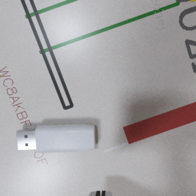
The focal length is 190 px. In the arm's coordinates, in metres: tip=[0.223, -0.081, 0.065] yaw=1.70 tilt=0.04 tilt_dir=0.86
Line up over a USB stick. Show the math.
USB stick: at (57, 138)
Going straight down, the gripper lands at: (103, 168)
Error right in the picture ≈ -0.027 m
Error up in the picture ≈ 0.026 m
Picture right, in the arm's axes = (cos(yaw), sin(yaw)) = (cos(1.70), sin(1.70)) = (-0.129, 0.992)
Picture up, in the arm's axes = (-sin(yaw), cos(yaw)) = (-0.992, -0.129)
Move = error right * picture right + error up * picture up = -0.027 * (-0.129, 0.992) + 0.026 * (-0.992, -0.129) = (-0.022, -0.030) m
Goal = tip + move = (0.223, -0.081) + (-0.022, -0.030) = (0.201, -0.111) m
Distance to move = sqrt((-0.022)^2 + (-0.030)^2) = 0.037 m
Lined up to begin with (within 0.02 m)? 0.037 >= 0.02, so no
